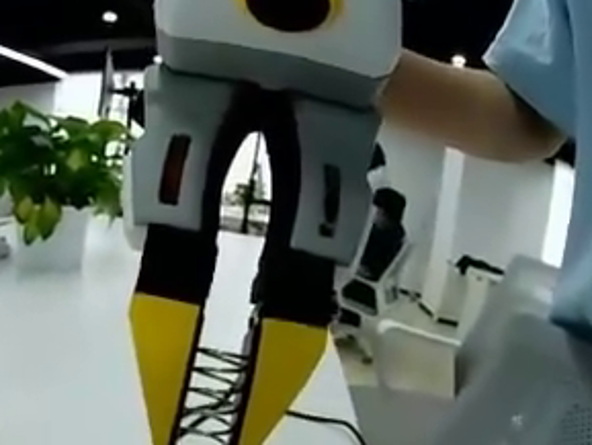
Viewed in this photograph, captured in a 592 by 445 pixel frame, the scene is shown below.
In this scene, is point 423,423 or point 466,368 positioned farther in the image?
point 466,368

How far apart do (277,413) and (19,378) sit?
31.5cm

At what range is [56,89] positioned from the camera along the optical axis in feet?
17.650

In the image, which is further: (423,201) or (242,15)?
(423,201)

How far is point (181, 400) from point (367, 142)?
107 mm

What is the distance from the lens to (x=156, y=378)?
0.109 metres

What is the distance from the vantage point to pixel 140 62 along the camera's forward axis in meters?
5.198

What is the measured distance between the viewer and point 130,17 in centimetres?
427.9

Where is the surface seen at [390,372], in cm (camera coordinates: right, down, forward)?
(64.4, 91.1, 264.6)

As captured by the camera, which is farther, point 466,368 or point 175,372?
point 466,368

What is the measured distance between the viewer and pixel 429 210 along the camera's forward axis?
482.8 centimetres

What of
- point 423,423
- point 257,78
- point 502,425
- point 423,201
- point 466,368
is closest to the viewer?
point 257,78

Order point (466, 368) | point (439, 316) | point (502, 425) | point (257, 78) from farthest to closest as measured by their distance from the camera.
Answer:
point (439, 316), point (466, 368), point (502, 425), point (257, 78)

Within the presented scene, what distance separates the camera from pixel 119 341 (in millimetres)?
442

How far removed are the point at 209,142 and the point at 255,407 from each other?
0.272 feet

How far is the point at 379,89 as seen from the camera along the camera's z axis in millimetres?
148

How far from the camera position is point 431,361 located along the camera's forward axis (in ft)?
9.501

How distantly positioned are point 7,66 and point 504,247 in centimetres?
668.0

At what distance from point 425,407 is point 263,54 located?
1.178m

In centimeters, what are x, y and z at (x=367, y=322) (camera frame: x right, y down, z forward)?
(53.6, 69.3, 306.8)

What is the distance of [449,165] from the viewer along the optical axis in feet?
14.207

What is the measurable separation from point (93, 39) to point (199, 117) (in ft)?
18.243

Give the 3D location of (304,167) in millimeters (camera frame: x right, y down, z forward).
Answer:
(3, -18, 143)
